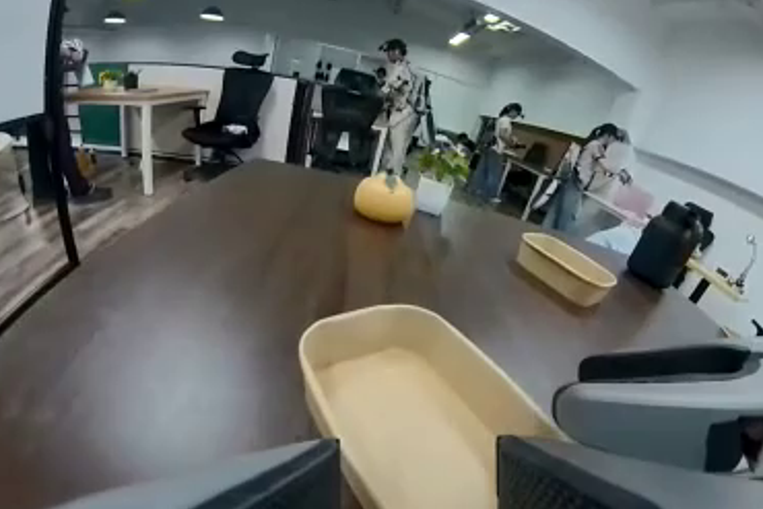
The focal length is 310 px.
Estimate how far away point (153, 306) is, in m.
0.21
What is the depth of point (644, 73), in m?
2.53
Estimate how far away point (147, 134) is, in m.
1.61
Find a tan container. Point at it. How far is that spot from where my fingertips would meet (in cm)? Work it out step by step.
Where the fingertips would meet: at (437, 435), depth ≈ 11.0 cm
Tan container: at (568, 270), depth ≈ 43.8 cm
Forward = object depth − fingertip depth = 43.8 − 11.0 = 32.8 cm
Right of the fingertips ≈ 22.0 cm
Down from the fingertips ≈ -8.6 cm
Distance = √(forward² + right² + down²) = √(32.8² + 22.0² + (-8.6)²) = 40.4 cm
